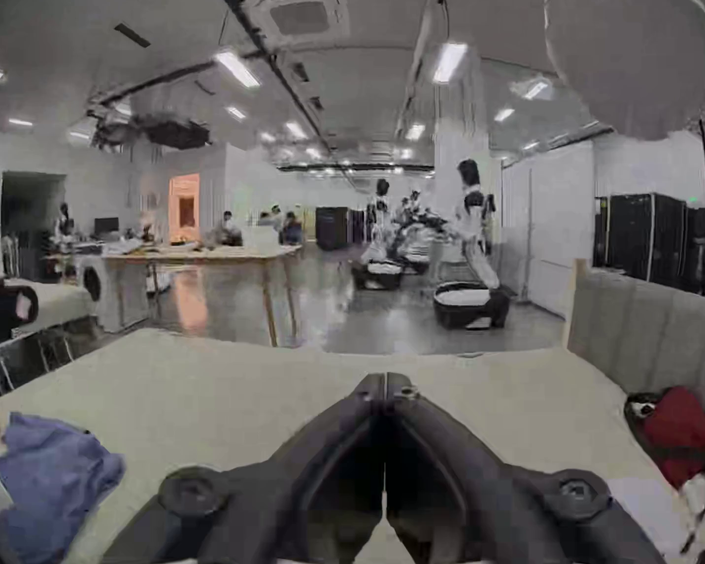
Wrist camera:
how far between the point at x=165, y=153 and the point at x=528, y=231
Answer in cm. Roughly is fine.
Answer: 873 centimetres
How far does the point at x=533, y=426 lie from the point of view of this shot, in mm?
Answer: 541 millimetres
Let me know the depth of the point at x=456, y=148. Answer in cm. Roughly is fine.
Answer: 510 centimetres
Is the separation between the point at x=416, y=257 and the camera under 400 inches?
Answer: yes
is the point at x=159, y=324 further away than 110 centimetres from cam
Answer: yes
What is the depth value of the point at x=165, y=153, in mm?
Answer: 6283 millimetres
